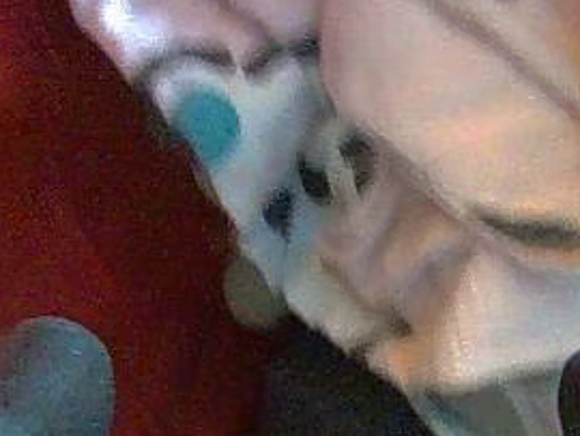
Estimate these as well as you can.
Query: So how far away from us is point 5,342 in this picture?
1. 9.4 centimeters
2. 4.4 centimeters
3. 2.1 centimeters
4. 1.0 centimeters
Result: 1.
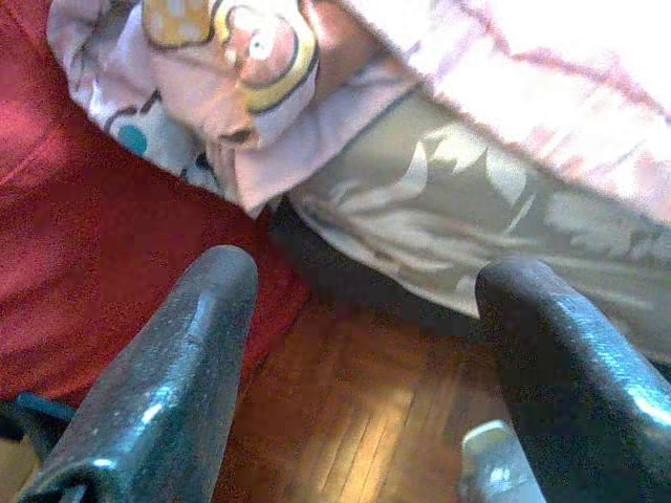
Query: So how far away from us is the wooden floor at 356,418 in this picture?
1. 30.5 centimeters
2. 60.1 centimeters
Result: 2.
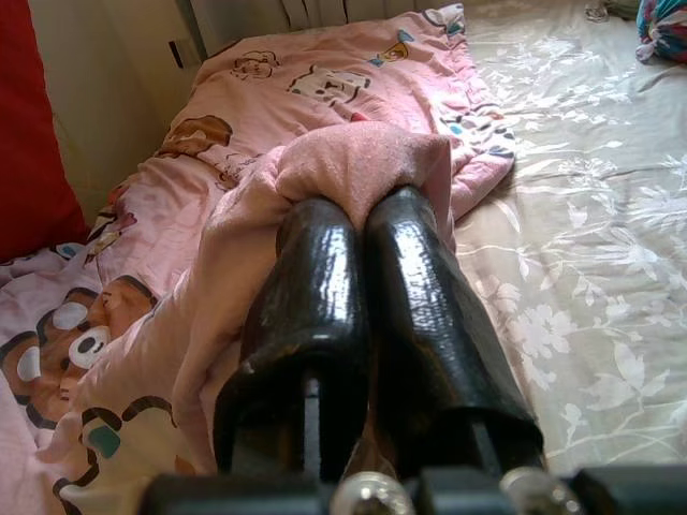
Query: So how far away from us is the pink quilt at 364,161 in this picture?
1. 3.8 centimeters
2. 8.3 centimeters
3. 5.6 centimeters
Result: 2.
